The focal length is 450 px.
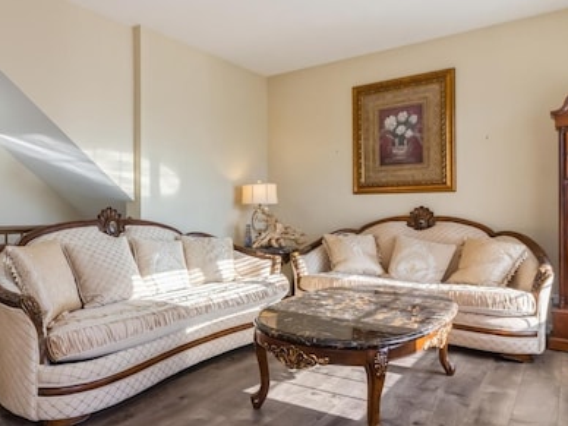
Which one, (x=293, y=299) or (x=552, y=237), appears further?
(x=552, y=237)

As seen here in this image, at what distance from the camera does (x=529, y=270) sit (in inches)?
141

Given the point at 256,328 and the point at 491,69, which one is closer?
the point at 256,328

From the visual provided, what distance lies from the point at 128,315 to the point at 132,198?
155 cm

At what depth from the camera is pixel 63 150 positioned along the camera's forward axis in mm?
3417

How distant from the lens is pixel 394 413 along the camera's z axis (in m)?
2.34

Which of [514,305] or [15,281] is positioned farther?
[514,305]

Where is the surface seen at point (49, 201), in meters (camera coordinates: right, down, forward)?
(-2.29, -0.11, 4.20)

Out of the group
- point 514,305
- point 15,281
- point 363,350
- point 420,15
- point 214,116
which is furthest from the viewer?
point 214,116

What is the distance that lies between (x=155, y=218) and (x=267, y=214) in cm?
141

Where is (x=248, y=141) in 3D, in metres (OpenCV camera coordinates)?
(-0.41, -0.79, 5.03)

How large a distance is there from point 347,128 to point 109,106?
2427 millimetres

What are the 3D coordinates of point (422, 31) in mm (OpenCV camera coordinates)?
(1186, -1583, 4144)

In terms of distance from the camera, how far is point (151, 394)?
8.14 ft

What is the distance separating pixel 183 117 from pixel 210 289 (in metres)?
1.71

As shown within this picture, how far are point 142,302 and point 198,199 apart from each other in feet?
5.72

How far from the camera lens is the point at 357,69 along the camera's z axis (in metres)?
4.76

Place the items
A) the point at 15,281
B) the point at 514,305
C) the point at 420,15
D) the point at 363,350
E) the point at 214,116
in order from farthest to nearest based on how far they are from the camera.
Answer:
the point at 214,116 > the point at 420,15 > the point at 514,305 > the point at 15,281 > the point at 363,350

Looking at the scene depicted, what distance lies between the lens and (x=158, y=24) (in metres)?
3.68

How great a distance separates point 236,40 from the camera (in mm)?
4129

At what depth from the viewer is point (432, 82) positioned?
4354mm

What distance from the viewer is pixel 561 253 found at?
352 centimetres

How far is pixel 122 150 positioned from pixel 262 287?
1.60 m
